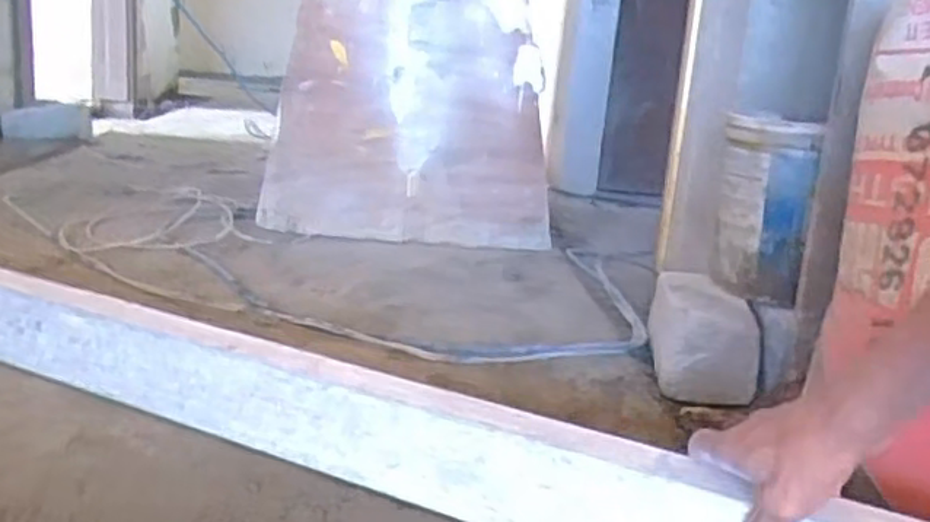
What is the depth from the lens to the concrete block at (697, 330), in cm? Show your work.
Opposite edges: (705, 274), (706, 405)
Physical size across the view: about 15.2 cm
Size in pixels = sqrt((706 - 705)^2 + (405 - 274)^2) = 131 px
Focal length: about 860 px
Distance = focal length * physical size / size in pixels = 860 * 15.2 / 131 = 99.8 cm
